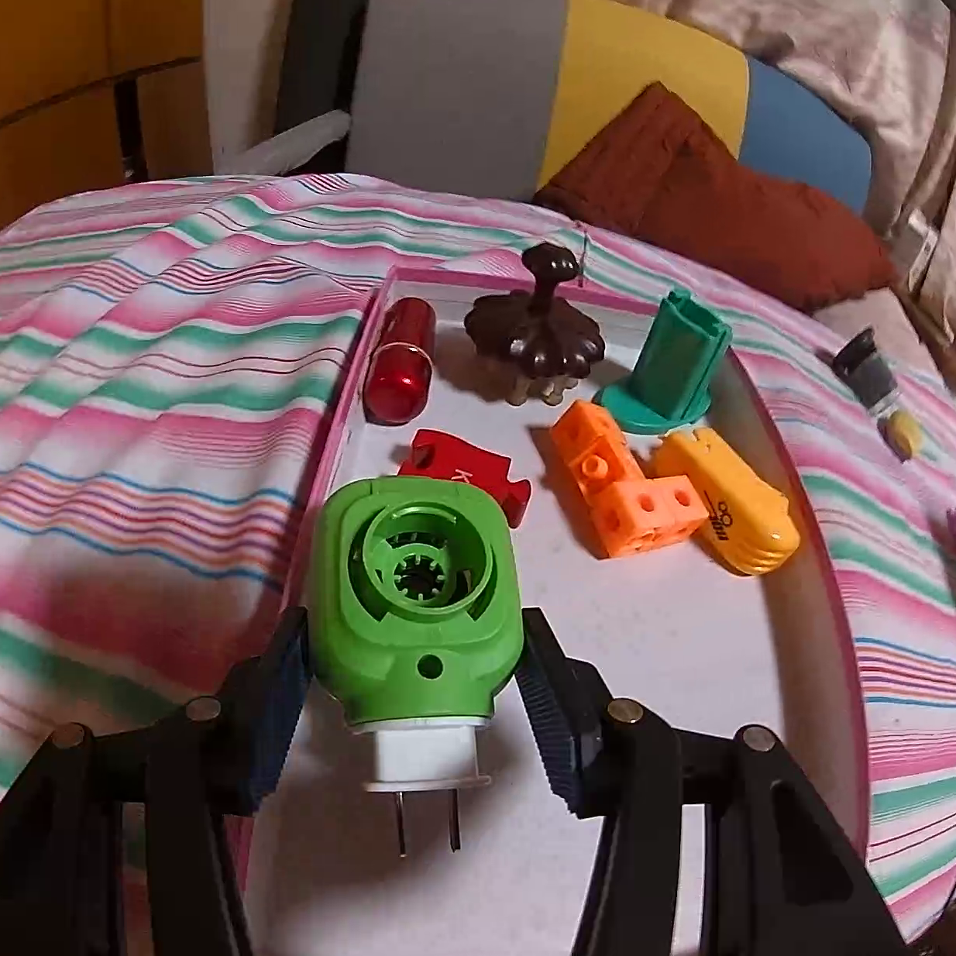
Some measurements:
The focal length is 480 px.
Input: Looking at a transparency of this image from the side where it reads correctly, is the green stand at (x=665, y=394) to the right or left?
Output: right
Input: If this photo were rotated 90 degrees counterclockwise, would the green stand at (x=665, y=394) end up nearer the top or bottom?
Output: top
